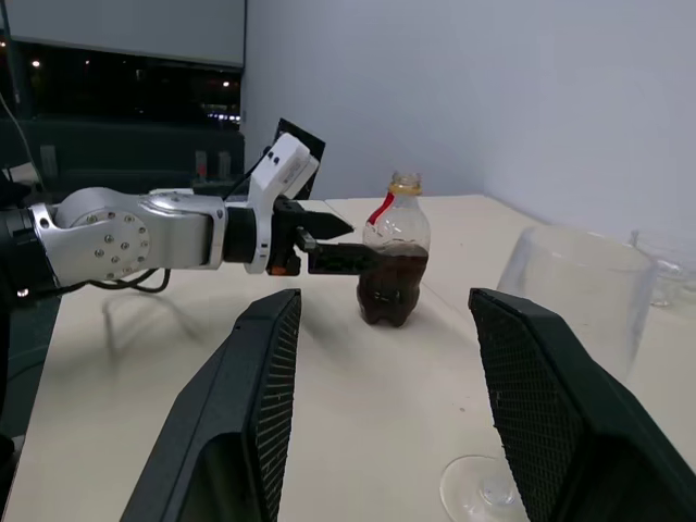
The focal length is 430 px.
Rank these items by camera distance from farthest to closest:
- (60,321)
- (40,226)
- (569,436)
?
(60,321), (40,226), (569,436)

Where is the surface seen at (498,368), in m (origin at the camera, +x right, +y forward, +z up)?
(0.032, 0.087, -0.023)

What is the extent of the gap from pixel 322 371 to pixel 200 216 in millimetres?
162

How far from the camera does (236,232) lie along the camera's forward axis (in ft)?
1.14

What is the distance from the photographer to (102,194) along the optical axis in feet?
0.98

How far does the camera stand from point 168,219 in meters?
0.32

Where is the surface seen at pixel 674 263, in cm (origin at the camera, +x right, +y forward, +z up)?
(44.3, 56.5, -1.5)

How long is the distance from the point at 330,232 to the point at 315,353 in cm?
11.0

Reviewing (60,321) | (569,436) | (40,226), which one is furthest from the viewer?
(60,321)

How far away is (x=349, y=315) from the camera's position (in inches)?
17.71

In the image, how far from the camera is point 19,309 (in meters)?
0.30

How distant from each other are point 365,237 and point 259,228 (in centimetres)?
11.0

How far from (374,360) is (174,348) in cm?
17.6

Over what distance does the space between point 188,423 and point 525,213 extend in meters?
0.90

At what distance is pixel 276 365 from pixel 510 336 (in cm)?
4.4

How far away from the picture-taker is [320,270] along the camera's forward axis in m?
0.37

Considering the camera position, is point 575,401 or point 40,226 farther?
point 40,226

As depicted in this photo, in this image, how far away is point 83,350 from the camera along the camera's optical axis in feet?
1.17

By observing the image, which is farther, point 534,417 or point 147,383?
point 147,383

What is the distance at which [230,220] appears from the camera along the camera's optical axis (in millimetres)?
345

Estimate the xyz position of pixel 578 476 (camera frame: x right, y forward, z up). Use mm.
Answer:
(34, 61, -32)

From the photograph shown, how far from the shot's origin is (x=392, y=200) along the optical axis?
1.340 ft

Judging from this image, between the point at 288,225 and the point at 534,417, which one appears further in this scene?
the point at 288,225
